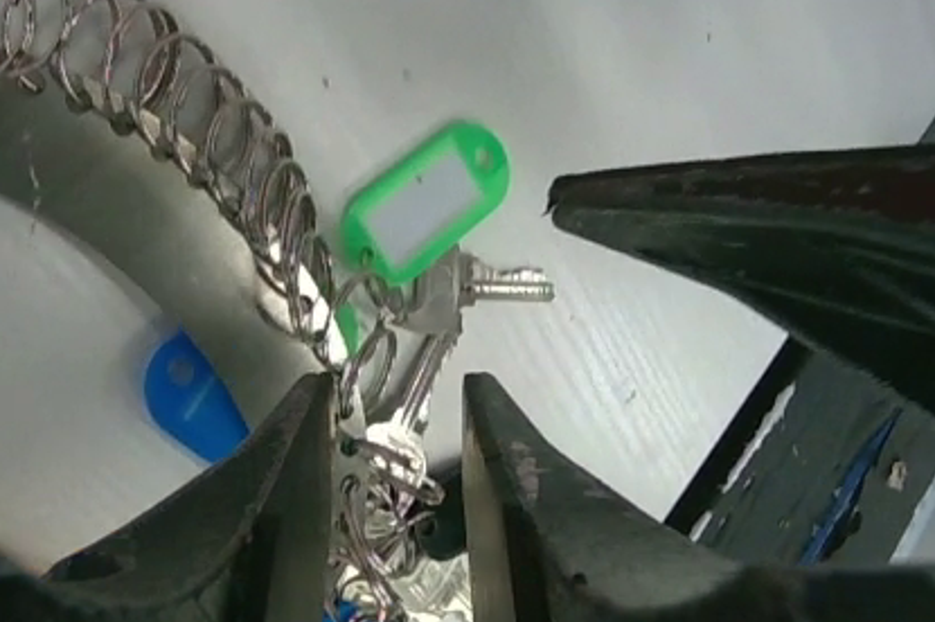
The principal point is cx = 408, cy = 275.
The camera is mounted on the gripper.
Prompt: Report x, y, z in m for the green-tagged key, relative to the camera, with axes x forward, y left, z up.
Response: 0.199, -0.009, 0.020

